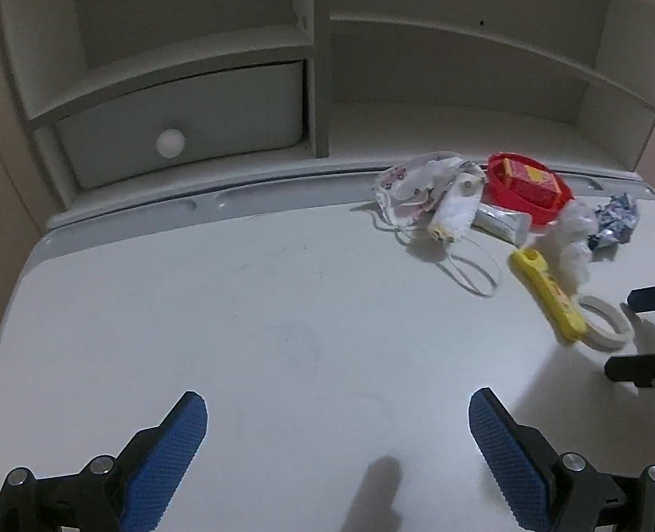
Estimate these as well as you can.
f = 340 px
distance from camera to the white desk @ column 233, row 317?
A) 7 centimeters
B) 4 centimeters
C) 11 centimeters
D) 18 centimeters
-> D
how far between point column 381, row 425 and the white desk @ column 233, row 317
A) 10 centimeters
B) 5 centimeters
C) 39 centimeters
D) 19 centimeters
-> A
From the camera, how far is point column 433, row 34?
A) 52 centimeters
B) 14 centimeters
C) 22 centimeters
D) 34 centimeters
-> C
